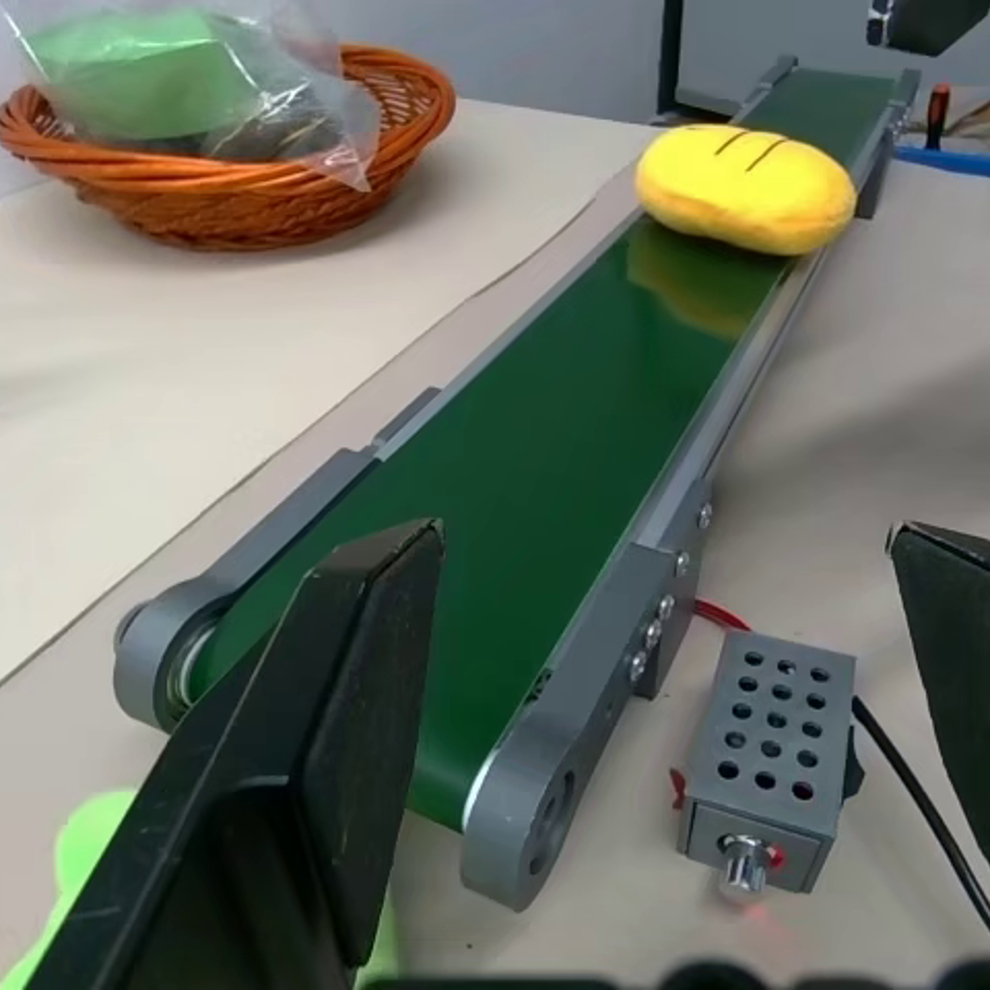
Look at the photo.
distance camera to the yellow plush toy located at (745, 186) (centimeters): 35
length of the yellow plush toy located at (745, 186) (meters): 0.10
